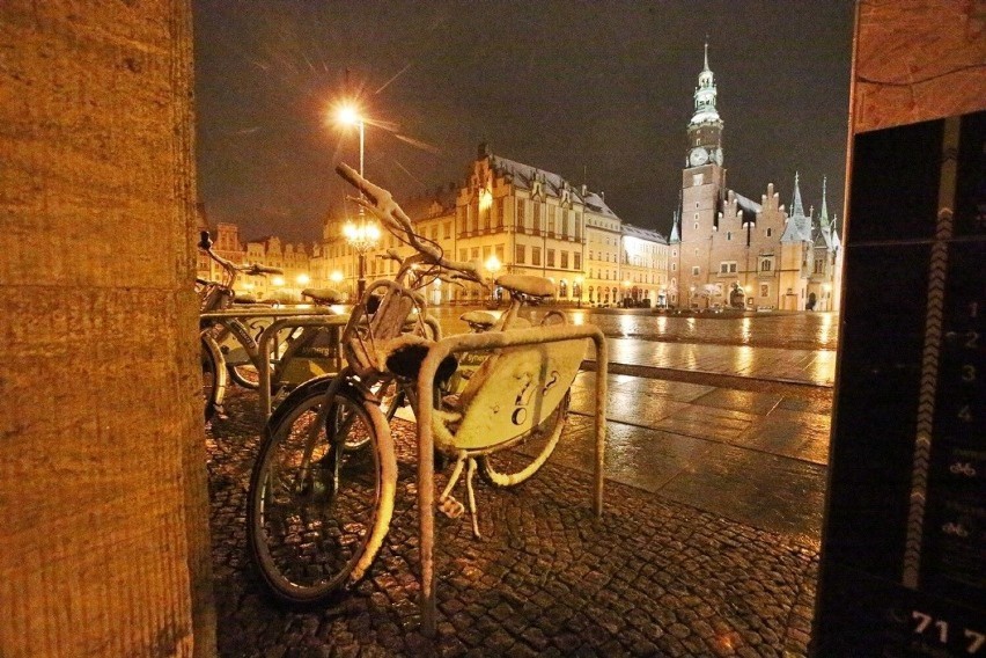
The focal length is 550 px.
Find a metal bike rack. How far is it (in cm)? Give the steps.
Location: (428, 437)
Endpoints: (421, 631), (551, 328)
Apparent size = √((551 - 421)² + (631 - 328)²) = 330 px
True size ≈ 89.9 cm
Depth = focal length × true size / apparent size = 550 × 89.9 / 330 = 149.8 cm
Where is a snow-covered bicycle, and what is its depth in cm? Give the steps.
Location: (354, 412)
Endpoints: (260, 572), (535, 277)
Apparent size = √((535 - 260)² + (572 - 277)²) = 403 px
True size ≈ 124.4 cm
Depth = focal length × true size / apparent size = 550 × 124.4 / 403 = 169.8 cm
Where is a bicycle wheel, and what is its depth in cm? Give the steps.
Location: (321, 494)
Endpoints: (300, 602), (330, 378)
Apparent size = √((330 - 300)² + (602 - 378)²) = 226 px
True size ≈ 70.7 cm
Depth = focal length × true size / apparent size = 550 × 70.7 / 226 = 172.1 cm
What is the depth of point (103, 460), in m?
1.285
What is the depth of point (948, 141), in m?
1.173
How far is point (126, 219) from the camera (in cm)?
129.2
